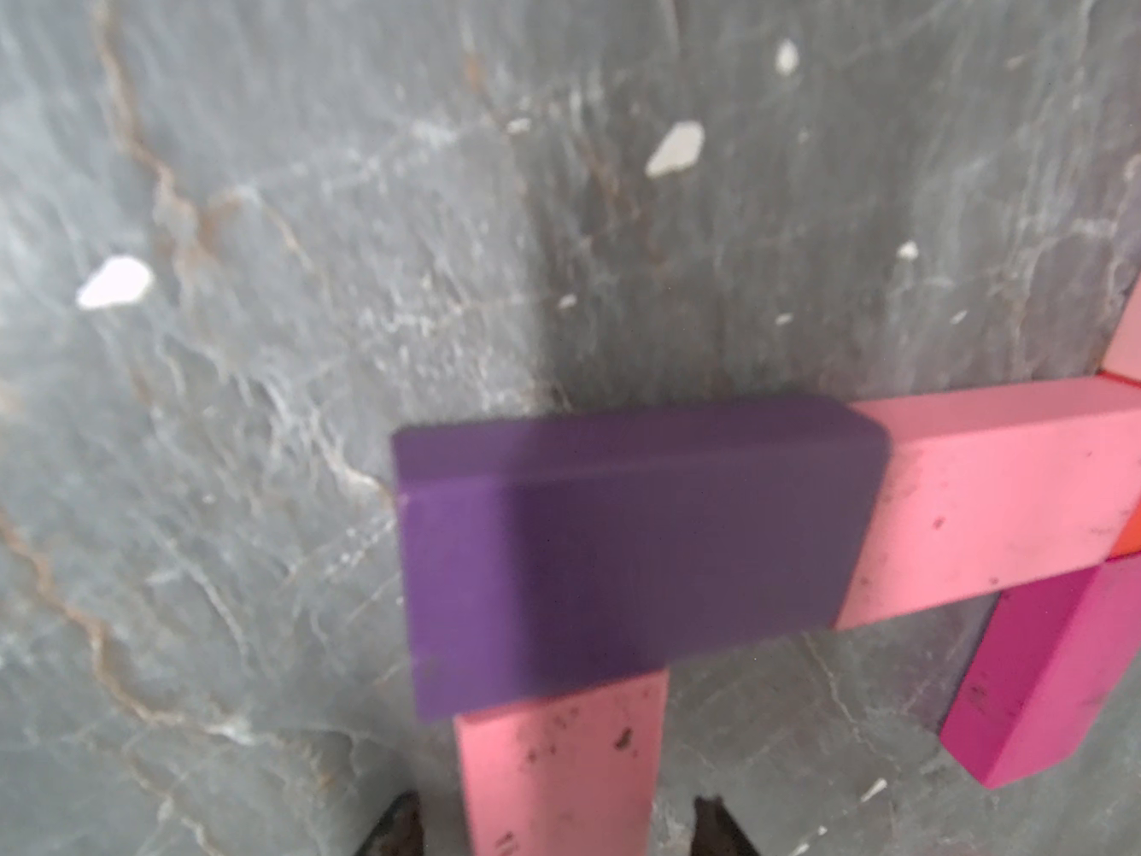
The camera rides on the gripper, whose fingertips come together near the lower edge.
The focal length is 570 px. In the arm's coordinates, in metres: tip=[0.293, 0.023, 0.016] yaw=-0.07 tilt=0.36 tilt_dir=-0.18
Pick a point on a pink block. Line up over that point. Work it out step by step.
Pink block: pixel (560, 829)
Where the gripper would land: (567, 826)
Error right in the picture ≈ -0.004 m
Error up in the picture ≈ 0.010 m
Picture right, in the arm's axes = (cos(yaw), sin(yaw)) = (cos(-0.07), sin(-0.07)) = (0.998, -0.070)
Picture up, in the arm's axes = (-sin(yaw), cos(yaw)) = (0.070, 0.998)
Move = error right × picture right + error up × picture up = -0.004 × (0.998, -0.070) + 0.010 × (0.070, 0.998) = (-0.003, 0.010) m
New position = tip + move = (0.293, 0.023) + (-0.003, 0.010) = (0.290, 0.033) m
Distance to move = √((-0.003)² + 0.010²) = 0.010 m
Lined up to begin with (within 0.02 m)? 0.010 < 0.02, so yes
